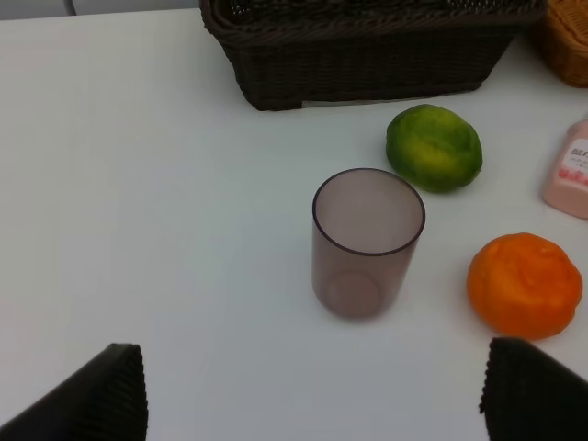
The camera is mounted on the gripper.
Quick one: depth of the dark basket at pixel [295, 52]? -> That's 0.455 m.
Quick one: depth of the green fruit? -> That's 0.433 m.
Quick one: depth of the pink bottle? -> That's 0.435 m.
